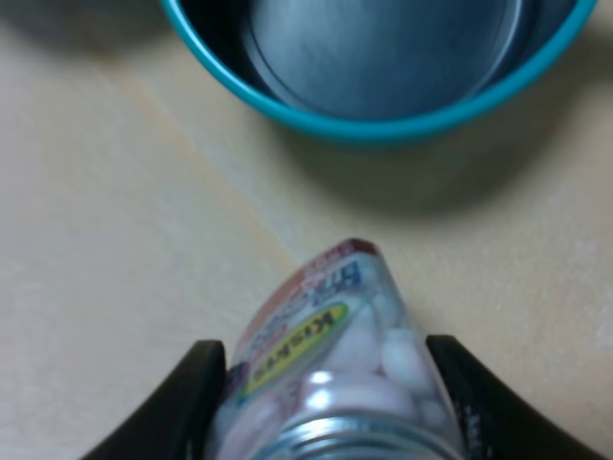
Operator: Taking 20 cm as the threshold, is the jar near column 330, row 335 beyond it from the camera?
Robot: nope
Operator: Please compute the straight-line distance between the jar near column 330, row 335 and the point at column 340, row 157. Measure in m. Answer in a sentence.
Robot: Going straight from the jar near column 330, row 335 to the point at column 340, row 157 covers 0.111 m.
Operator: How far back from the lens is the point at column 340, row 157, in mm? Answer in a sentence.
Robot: The distance between the lens and the point at column 340, row 157 is 197 mm.
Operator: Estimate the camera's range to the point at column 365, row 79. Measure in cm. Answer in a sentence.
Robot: Relative to the camera, the point at column 365, row 79 sits at a depth of 19.4 cm.
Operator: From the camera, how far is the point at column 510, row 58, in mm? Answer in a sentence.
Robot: The distance between the lens and the point at column 510, row 58 is 185 mm.
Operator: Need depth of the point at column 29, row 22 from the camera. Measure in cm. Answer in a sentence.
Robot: Along the camera's viewing axis, the point at column 29, row 22 is 20.7 cm out.
